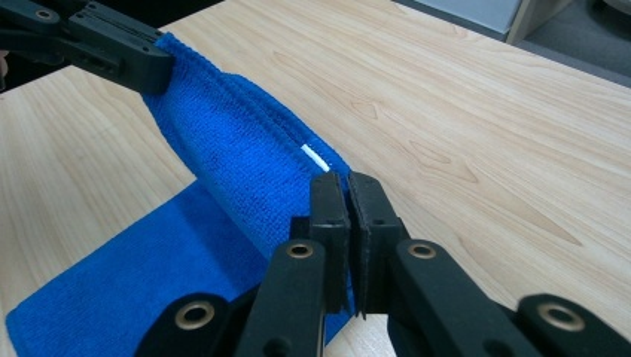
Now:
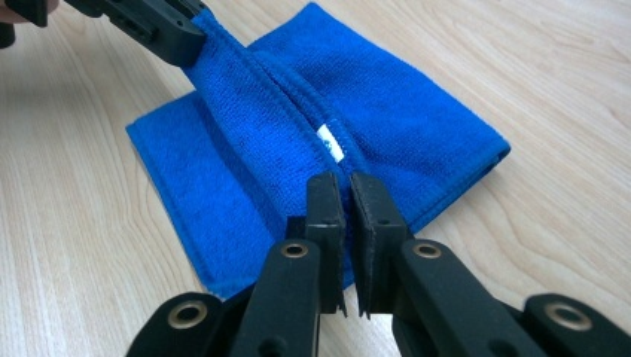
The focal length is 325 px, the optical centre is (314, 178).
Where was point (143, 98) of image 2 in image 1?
[36, 266]
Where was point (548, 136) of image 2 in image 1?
hidden
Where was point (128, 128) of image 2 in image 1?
[7, 319]
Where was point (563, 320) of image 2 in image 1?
on the gripper
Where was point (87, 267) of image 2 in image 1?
out of view
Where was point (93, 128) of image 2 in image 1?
out of view
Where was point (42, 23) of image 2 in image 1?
out of view
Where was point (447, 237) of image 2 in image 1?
out of view
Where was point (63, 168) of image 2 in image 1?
out of view
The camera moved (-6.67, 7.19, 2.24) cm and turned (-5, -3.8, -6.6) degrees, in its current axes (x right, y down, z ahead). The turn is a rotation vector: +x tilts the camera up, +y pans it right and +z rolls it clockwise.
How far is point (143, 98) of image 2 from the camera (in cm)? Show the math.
In image 1: (36, 266)
Lens distortion: small
Corrected for the turn = (36, 266) rotated by (5, 3.8, 6.6) degrees = (69, 204)
Disparity in y = 204 - 98 = 106 px
Pixels from centre = 204 - 178 = 26 px
Depth = (focal length × move down - pixels from centre × move ahead) / disparity = (325 × 7.19 - 26 × 2.24) / 106 = (2336.75 - 58.24) / 106 = 2278.51 / 106 = 21.5 cm
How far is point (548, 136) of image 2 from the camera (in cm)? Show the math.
In image 1: hidden, so can't triangulate
Depth ≈ 17.9 cm
